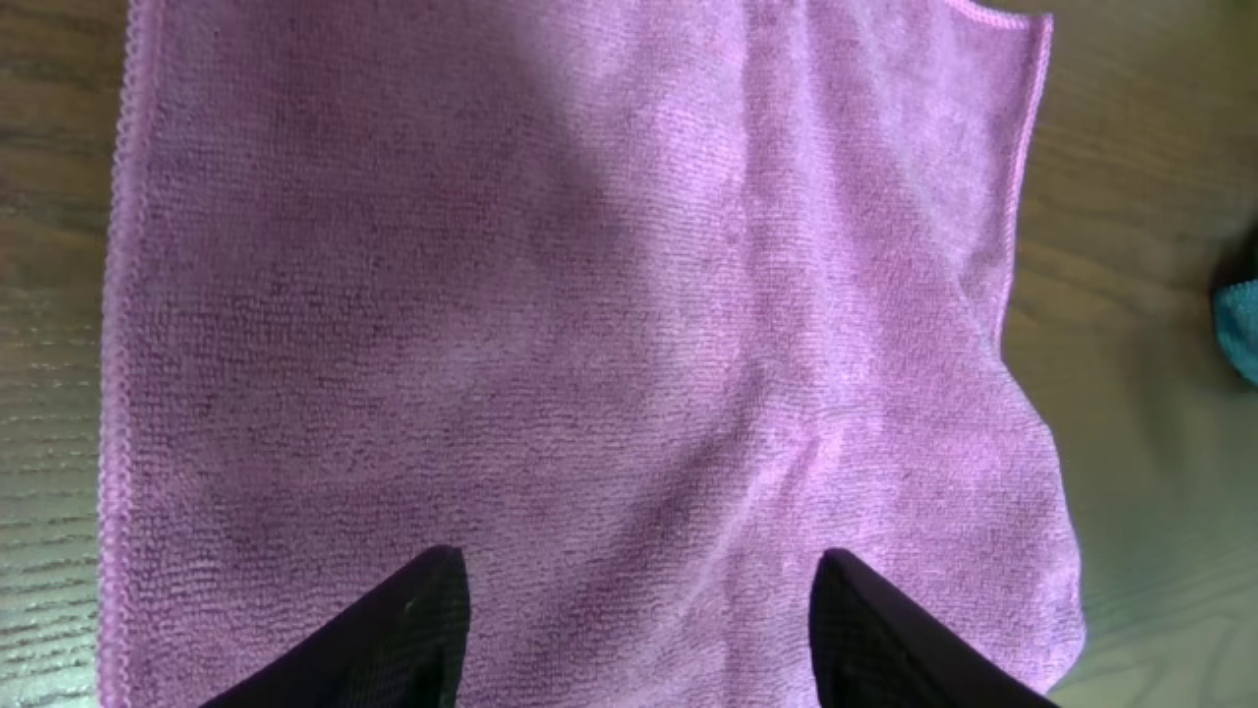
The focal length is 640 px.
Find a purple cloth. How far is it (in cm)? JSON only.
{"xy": [561, 254], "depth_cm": 16.8}
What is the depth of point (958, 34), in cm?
24.2
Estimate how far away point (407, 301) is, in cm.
15.0
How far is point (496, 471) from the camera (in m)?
0.161
